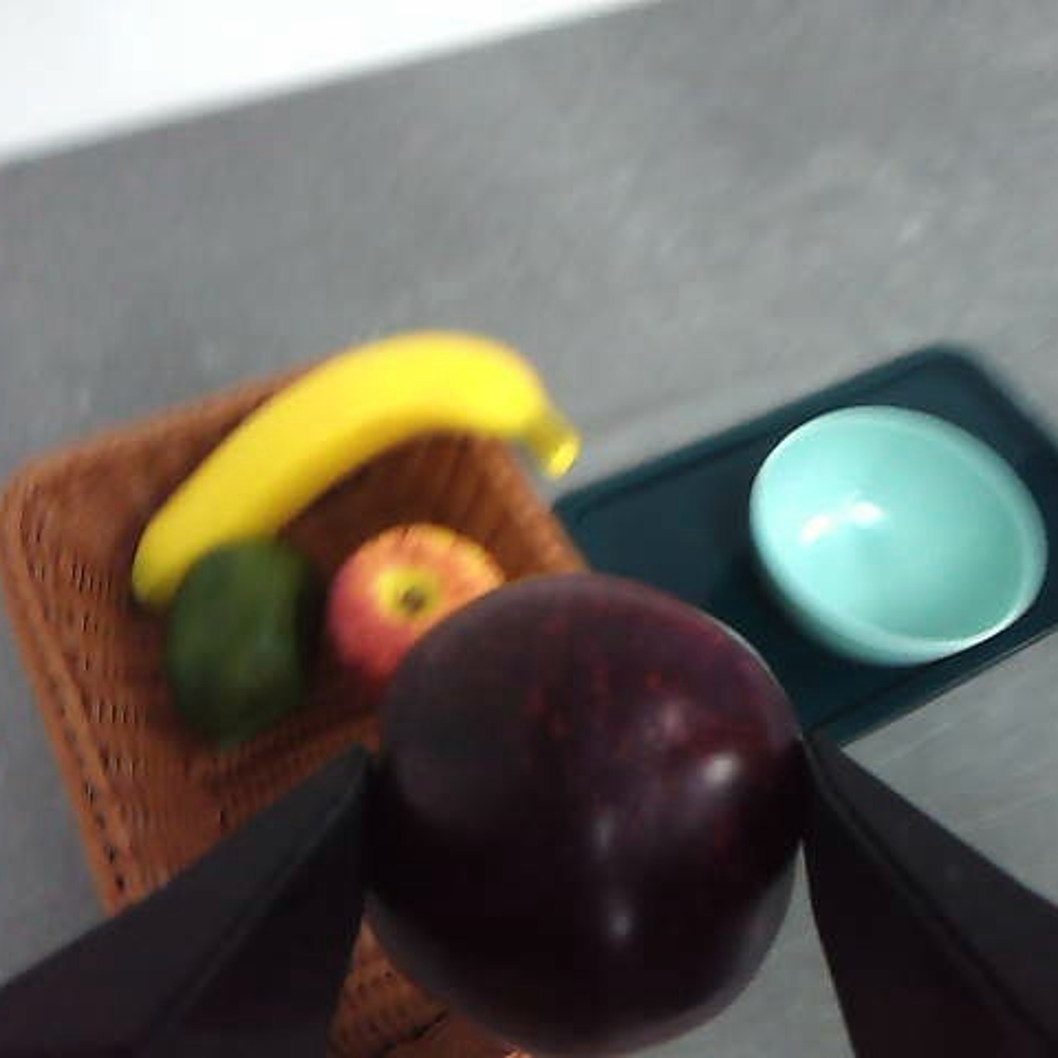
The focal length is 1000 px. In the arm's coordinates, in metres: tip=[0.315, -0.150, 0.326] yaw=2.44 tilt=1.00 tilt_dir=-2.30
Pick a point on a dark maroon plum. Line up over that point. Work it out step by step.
Dark maroon plum: at (587, 807)
Going straight down, the gripper lands at: (597, 771)
Error right in the picture ≈ -0.002 m
Error up in the picture ≈ -0.012 m
Picture right, in the arm's axes = (cos(yaw), sin(yaw)) = (cos(2.44), sin(2.44)) = (-0.764, 0.645)
Picture up, in the arm's axes = (-sin(yaw), cos(yaw)) = (-0.645, -0.764)
Move = error right · picture right + error up · picture up = -0.002 · (-0.764, 0.645) + (-0.012) · (-0.645, -0.764) = (0.009, 0.008) m
Goal = tip + move = (0.315, -0.150) + (0.009, 0.008) = (0.324, -0.142) m
Distance to move = √(0.009² + 0.008²) = 0.012 m
Already lined up (within 0.02 m)? 0.012 < 0.02, so yes
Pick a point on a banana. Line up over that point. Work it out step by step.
Banana: at (342, 433)
Going straight down, the gripper lands at: (597, 771)
Error right in the picture ≈ -0.093 m
Error up in the picture ≈ 0.223 m
Picture right, in the arm's axes = (cos(yaw), sin(yaw)) = (cos(2.44), sin(2.44)) = (-0.764, 0.645)
Picture up, in the arm's axes = (-sin(yaw), cos(yaw)) = (-0.645, -0.764)
Move = error right · picture right + error up · picture up = -0.093 · (-0.764, 0.645) + 0.223 · (-0.645, -0.764) = (-0.073, -0.230) m
Goal = tip + move = (0.315, -0.150) + (-0.073, -0.230) = (0.242, -0.380) m
Distance to move = √((-0.073)² + (-0.230)²) = 0.241 m
Already lined up (within 0.02 m)? 0.241 ≥ 0.02, so no
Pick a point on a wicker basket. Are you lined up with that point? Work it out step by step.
Wicker basket: at (67, 662)
Going straight down, the gripper lands at: (597, 771)
Error right in the picture ≈ -0.184 m
Error up in the picture ≈ 0.133 m
Picture right, in the arm's axes = (cos(yaw), sin(yaw)) = (cos(2.44), sin(2.44)) = (-0.764, 0.645)
Picture up, in the arm's axes = (-sin(yaw), cos(yaw)) = (-0.645, -0.764)
Move = error right · picture right + error up · picture up = -0.184 · (-0.764, 0.645) + 0.133 · (-0.645, -0.764) = (0.055, -0.220) m
Goal = tip + move = (0.315, -0.150) + (0.055, -0.220) = (0.370, -0.370) m
Distance to move = √(0.055² + (-0.220)²) = 0.227 m
Lined up (within 0.02 m)? 0.227 ≥ 0.02, so no
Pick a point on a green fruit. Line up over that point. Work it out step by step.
Green fruit: at (241, 633)
Going straight down, the gripper lands at: (597, 771)
Error right in the picture ≈ -0.122 m
Error up in the picture ≈ 0.143 m
Picture right, in the arm's axes = (cos(yaw), sin(yaw)) = (cos(2.44), sin(2.44)) = (-0.764, 0.645)
Picture up, in the arm's axes = (-sin(yaw), cos(yaw)) = (-0.645, -0.764)
Move = error right · picture right + error up · picture up = -0.122 · (-0.764, 0.645) + 0.143 · (-0.645, -0.764) = (0.001, -0.188) m
Goal = tip + move = (0.315, -0.150) + (0.001, -0.188) = (0.316, -0.338) m
Distance to move = √(0.001² + (-0.188)²) = 0.188 m
Already lined up (within 0.02 m)? 0.188 ≥ 0.02, so no
